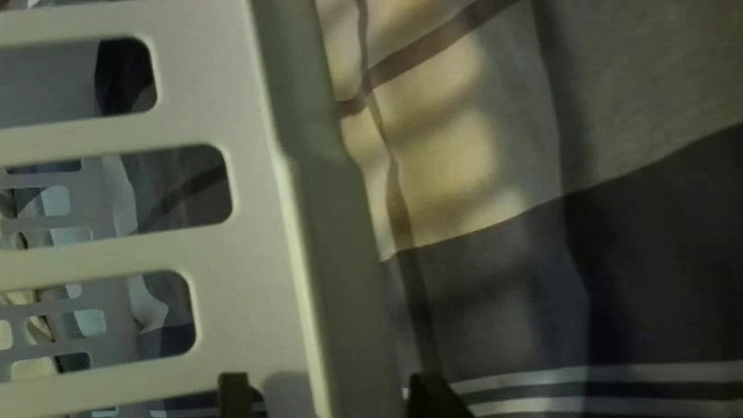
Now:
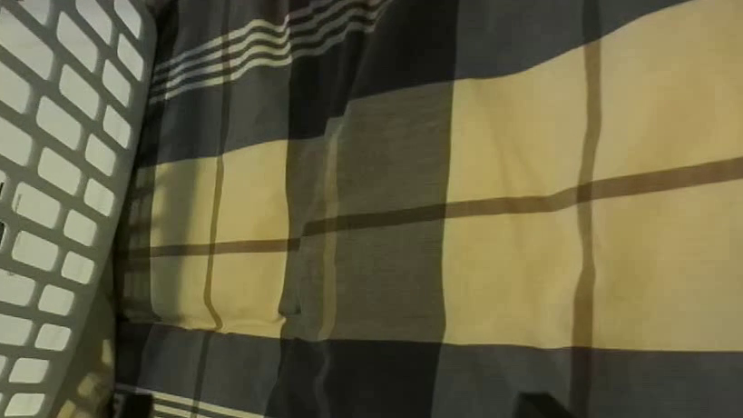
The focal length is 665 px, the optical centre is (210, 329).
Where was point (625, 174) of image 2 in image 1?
[399, 49]
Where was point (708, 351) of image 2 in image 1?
[515, 212]
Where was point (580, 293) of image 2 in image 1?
[393, 190]
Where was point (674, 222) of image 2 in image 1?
[452, 83]
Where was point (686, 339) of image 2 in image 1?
[493, 206]
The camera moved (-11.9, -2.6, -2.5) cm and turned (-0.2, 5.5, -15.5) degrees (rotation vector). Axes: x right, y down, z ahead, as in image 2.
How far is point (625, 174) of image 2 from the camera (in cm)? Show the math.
Match in image 1: (399, 49)
Lens distortion: small
With the camera's turn undone = (399, 49) rotated by (0.2, -5.5, 15.5) degrees = (398, 105)
Shift in x = 398 − 625 = -227 px
Pixels from centre = 398 − 210 = 188 px
Depth = (focal length × move right − pixels from centre × move ahead) / shift = (665 × (-11.9) − 188 × (-2.5)) / (-227) = (-7913.5 − (-470)) / (-227) = -7443.5 / (-227) = 32.8 cm
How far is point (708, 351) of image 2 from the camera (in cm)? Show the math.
Match in image 1: (515, 212)
Lens distortion: small
With the camera's turn undone = (515, 212) rotated by (0.2, -5.5, 15.5) degrees = (461, 288)
Shift in x = 461 − 708 = -247 px
Pixels from centre = 461 − 210 = 251 px
Depth = (focal length × move right − pixels from centre × move ahead) / shift = (665 × (-11.9) − 251 × (-2.5)) / (-247) = (-7913.5 − (-627.5)) / (-247) = -7286 / (-247) = 29.5 cm
